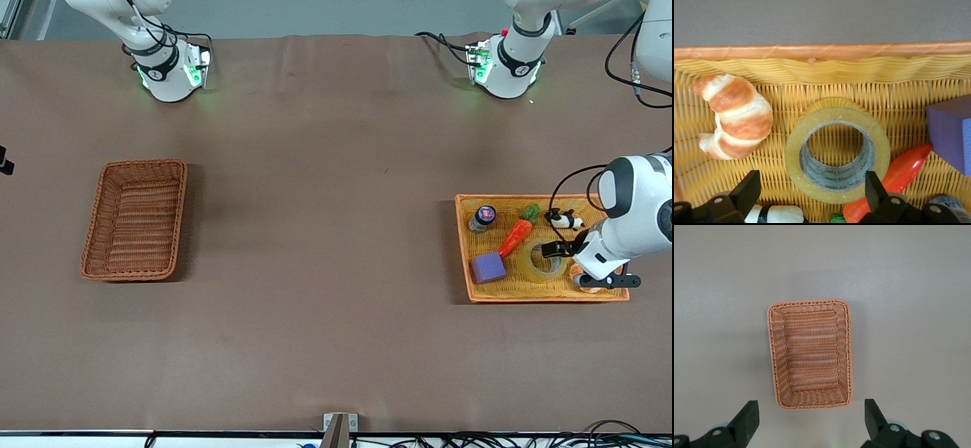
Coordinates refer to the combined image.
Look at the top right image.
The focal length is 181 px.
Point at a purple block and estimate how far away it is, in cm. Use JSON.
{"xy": [951, 134], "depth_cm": 17.9}
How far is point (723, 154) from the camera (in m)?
0.198
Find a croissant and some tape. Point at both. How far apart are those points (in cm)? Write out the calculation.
Croissant: pixel (734, 116), depth ≈ 17.8 cm
Tape: pixel (837, 150), depth ≈ 24.1 cm
Difference in the image plane ≈ 11.7 cm
Depth difference = 24.1 - 17.8 = 6.3 cm
Straight-line distance = √(difference in the image plane² + depth difference²) = √(11.7² + 6.3²) = 13.3 cm
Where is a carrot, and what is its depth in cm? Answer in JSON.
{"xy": [896, 179], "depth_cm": 21.6}
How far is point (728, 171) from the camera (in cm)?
24.4
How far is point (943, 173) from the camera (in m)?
0.241
